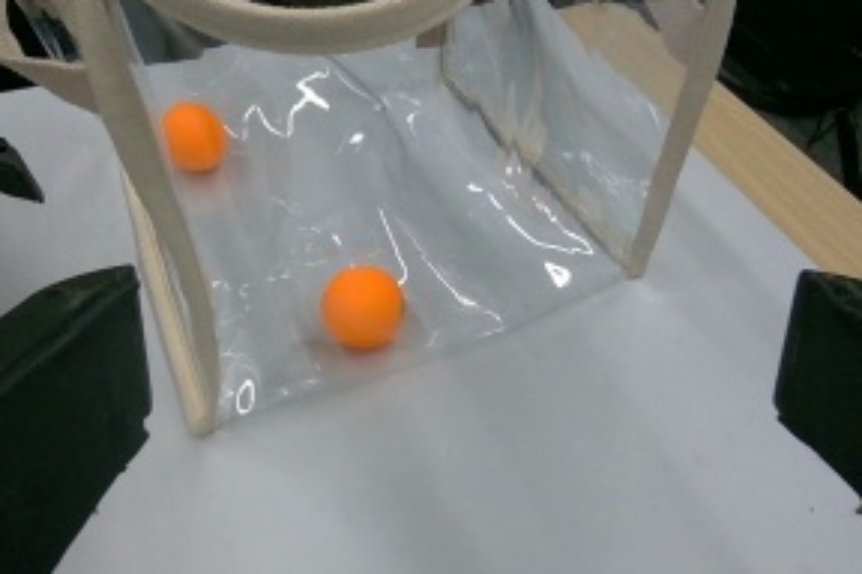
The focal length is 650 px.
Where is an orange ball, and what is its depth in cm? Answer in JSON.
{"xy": [366, 303], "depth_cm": 29.4}
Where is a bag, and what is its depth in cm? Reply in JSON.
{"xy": [444, 49], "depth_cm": 44.5}
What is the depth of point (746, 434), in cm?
30.2
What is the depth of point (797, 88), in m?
1.454
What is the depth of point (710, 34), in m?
0.220
